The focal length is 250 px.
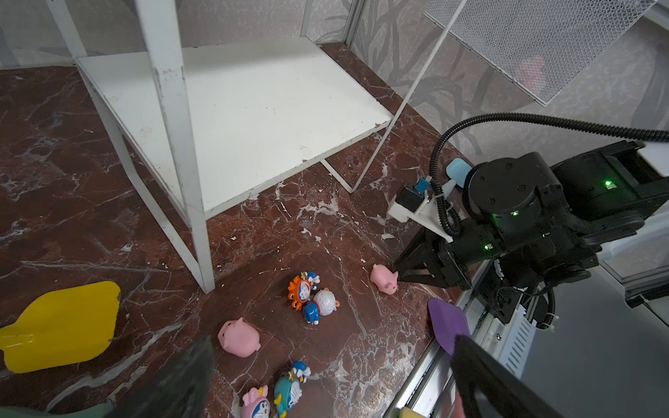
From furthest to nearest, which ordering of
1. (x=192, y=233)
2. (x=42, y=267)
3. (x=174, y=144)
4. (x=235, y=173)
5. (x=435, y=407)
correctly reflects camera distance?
(x=435, y=407)
(x=42, y=267)
(x=235, y=173)
(x=192, y=233)
(x=174, y=144)

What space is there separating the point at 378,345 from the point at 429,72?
0.727m

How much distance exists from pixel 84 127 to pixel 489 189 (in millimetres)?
562

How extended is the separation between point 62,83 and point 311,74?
1.369 ft

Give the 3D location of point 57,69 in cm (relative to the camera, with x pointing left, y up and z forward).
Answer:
(46.6, 22.0, 41.0)

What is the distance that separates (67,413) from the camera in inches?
8.73

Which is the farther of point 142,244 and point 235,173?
point 142,244

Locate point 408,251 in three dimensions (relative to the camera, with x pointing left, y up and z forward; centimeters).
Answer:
(-11.6, -6.3, 38.8)

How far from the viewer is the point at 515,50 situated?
0.575 m

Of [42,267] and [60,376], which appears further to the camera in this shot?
[42,267]

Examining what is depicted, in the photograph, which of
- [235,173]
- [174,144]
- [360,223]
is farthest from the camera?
[360,223]

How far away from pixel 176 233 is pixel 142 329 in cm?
11.2

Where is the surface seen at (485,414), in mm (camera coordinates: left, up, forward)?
(-48, -61, 78)

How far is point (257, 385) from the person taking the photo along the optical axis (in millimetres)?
276

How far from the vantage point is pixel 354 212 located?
45.5 centimetres

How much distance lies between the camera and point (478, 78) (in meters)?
0.665

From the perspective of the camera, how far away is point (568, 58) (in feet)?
1.660

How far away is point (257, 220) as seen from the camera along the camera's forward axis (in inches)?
15.06

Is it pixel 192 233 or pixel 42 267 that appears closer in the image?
pixel 192 233

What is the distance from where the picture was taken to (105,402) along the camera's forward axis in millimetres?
232

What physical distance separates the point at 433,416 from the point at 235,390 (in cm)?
25.0

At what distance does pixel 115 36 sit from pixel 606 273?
118.3cm

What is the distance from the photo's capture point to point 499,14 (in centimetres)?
57.9
